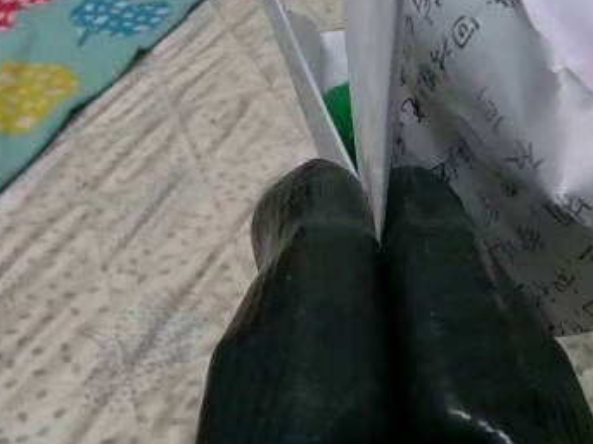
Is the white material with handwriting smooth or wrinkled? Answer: Wrinkled
Please compute the straight-line distance between the crumpled white paper near (567, 151) and the spot at (89, 199). Report lengths in centimeters. Answer in a sentence. Answer: The segment joining the crumpled white paper near (567, 151) and the spot at (89, 199) has a length of 55.9 cm.
For this image, determine the depth of the spot at (11, 59). Report lengths in centimeters. Answer in a sentence. Answer: The z-distance from the camera to the spot at (11, 59) is 78.0 cm.
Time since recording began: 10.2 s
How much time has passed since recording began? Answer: 10.2 seconds have passed since recording began.
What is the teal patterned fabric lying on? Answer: The pale speckled surface
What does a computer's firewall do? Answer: It monitors network traffic and blocks connections that break its security rules.
Is the crumpled white paper near (567, 151) more than 5 cm from where the picture was taken? Reply YES or NO. Answer: YES
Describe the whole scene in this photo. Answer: Two dark gripper fingers reach in from the bottom and meet at a thin white edge. To the right is white paper-like material covered in handwritten marks, with a bit of something green showing behind the white edge. A pale speckled surface lies below, and a teal fabric with colourful shapes is in the upper left.
